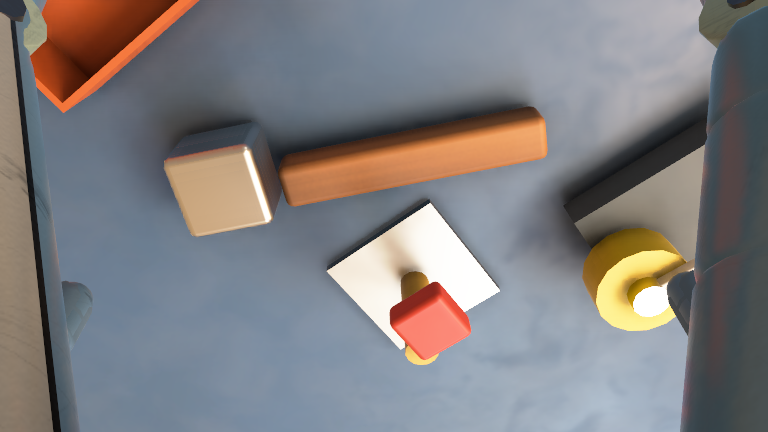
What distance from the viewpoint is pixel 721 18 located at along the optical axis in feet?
0.225

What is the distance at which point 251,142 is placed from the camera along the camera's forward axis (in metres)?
0.274

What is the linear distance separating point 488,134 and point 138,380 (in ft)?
0.864

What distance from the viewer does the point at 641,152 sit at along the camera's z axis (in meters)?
0.310

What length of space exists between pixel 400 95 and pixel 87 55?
147mm

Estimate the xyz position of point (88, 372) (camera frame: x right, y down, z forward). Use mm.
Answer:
(-182, 97, 372)

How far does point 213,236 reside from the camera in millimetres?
329

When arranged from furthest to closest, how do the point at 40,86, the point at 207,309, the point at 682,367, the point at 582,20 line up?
the point at 682,367 > the point at 207,309 > the point at 582,20 > the point at 40,86

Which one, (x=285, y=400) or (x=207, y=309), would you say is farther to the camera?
(x=285, y=400)

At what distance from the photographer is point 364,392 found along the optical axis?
38.3 cm

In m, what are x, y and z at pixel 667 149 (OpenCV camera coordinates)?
(0.141, -0.033, 0.299)

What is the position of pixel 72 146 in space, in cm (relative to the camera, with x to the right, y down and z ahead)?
(-15.7, -3.5, 30.4)

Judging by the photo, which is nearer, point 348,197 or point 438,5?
point 438,5

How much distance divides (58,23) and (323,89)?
0.402ft

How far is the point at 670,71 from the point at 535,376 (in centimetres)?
19.7

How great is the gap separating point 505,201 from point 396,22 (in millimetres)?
110

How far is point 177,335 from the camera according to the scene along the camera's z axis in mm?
360

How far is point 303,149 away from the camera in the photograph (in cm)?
30.7

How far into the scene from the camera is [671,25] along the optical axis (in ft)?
0.922

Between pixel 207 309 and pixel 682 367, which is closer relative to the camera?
pixel 207 309

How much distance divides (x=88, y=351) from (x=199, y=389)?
0.229 ft

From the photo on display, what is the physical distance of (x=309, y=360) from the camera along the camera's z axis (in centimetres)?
37.0

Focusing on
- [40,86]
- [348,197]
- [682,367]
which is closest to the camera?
[40,86]
